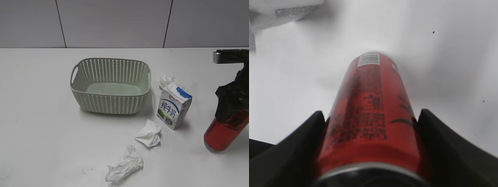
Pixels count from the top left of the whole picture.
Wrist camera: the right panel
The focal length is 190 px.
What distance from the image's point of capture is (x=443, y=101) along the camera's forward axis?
208 millimetres

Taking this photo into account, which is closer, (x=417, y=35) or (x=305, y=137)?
(x=305, y=137)

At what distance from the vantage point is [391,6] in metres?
0.176

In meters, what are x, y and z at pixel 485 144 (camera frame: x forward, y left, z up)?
(0.223, -0.128, -0.067)

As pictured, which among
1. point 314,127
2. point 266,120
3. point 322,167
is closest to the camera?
point 322,167

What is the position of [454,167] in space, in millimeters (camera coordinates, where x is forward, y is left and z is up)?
(70, -29, -29)

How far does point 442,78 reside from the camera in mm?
197

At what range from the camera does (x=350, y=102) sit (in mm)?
105

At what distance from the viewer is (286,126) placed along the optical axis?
249mm

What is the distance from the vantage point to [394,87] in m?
0.127

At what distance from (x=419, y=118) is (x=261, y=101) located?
210mm

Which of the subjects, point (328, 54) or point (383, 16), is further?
point (328, 54)

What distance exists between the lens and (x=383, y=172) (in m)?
0.070

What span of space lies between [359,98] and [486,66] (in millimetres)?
145

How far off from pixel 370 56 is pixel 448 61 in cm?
7.8

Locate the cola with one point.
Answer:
(373,128)

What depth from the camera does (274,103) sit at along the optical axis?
23.8 cm

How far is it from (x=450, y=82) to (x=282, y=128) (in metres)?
0.215
